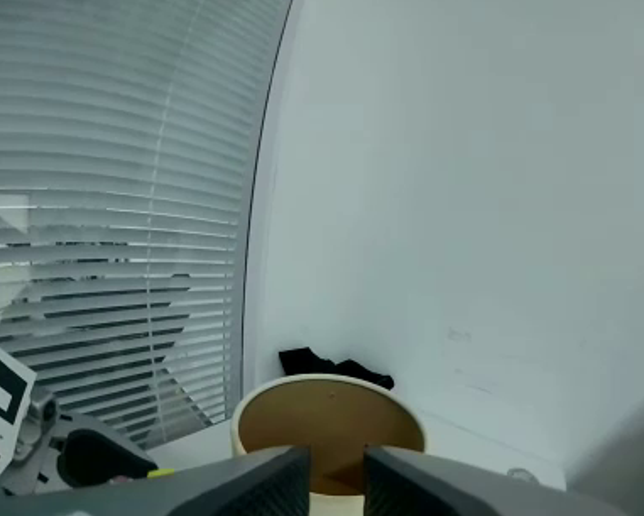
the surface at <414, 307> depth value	0.549 meters
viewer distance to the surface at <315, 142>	0.552 meters
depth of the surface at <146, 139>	0.336 meters
